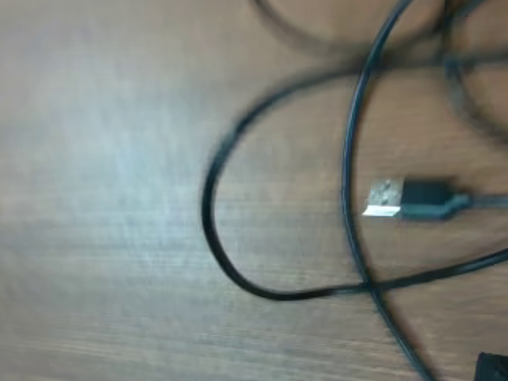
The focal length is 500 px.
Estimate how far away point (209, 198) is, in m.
0.22
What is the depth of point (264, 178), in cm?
20.6
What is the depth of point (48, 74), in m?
0.27
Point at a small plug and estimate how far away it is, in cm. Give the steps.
Position in the image: (406, 198)
Edges: (368, 199), (470, 199)
Apparent span = 470 - 368 = 102 px
Physical span ≈ 3.5 cm
Depth = focal length · physical span / apparent span = 500 · 3.5 / 102 = 17.2 cm
